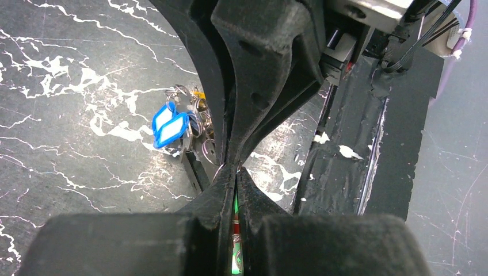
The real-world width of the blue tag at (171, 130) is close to 18 millimetres.
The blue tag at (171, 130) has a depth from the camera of 219 millimetres.
